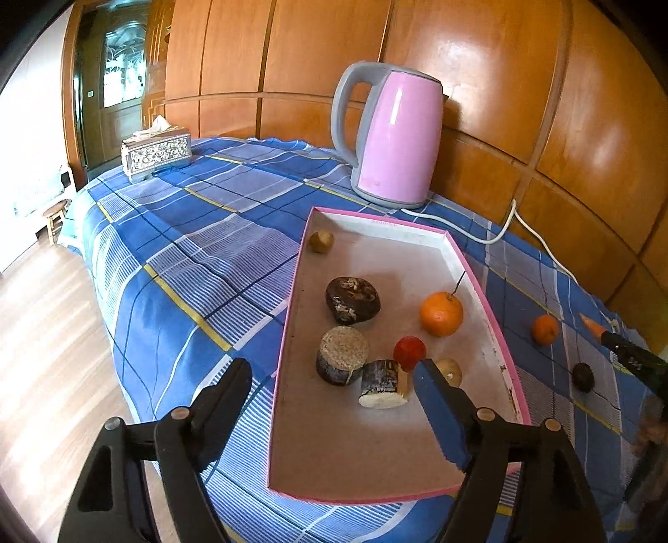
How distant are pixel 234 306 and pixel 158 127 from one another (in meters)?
0.54

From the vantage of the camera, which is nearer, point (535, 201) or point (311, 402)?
point (311, 402)

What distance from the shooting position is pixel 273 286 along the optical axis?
0.24 meters

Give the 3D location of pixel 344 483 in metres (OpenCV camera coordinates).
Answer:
(0.008, 0.120, 0.128)

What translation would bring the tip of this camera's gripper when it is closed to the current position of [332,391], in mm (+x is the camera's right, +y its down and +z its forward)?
(1, 37, 44)

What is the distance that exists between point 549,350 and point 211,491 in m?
0.40

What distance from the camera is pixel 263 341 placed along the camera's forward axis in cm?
19.6

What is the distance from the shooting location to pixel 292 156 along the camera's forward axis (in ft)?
1.85

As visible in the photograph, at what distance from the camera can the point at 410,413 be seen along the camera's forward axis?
16.8 cm

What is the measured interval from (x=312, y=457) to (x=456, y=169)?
0.58m

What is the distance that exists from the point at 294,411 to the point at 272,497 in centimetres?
7.0

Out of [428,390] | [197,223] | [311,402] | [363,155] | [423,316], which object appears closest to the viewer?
[428,390]

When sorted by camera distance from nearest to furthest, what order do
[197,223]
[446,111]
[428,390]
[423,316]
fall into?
1. [428,390]
2. [423,316]
3. [197,223]
4. [446,111]

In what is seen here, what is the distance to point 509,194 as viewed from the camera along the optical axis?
1.428ft

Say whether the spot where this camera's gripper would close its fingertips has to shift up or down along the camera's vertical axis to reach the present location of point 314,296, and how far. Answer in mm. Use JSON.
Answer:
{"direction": "up", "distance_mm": 30}

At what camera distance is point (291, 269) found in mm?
267

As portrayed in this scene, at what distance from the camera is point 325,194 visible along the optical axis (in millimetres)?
418

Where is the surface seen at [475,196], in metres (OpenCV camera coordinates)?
(0.322, -0.213, 0.484)

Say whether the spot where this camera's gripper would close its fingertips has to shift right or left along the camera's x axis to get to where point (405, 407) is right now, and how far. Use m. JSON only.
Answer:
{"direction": "right", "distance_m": 0.055}

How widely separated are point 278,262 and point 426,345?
17.1 cm

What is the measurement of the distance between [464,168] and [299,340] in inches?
20.29

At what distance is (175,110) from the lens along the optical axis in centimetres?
82.9

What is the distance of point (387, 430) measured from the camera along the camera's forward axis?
15.7cm

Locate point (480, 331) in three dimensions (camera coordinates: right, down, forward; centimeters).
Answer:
(14.9, 4.1, 22.4)

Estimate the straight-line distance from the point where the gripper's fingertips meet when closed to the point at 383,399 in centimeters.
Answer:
5.2

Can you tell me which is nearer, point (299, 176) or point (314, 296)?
point (314, 296)
